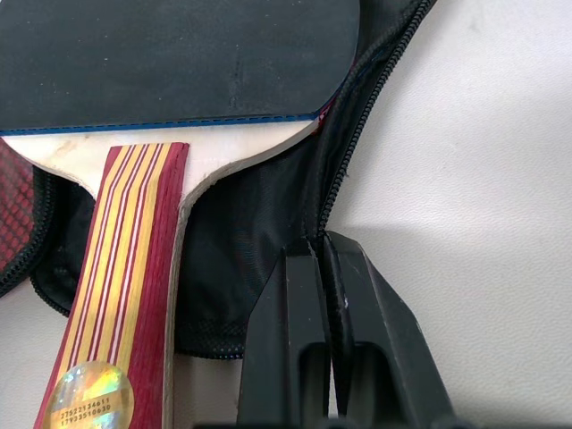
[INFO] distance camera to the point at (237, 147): 4 inches
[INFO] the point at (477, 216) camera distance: 4 inches
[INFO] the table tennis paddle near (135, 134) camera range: 5 inches
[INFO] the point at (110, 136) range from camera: 5 inches
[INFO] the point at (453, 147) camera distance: 5 inches
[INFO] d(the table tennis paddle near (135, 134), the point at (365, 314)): 4 inches
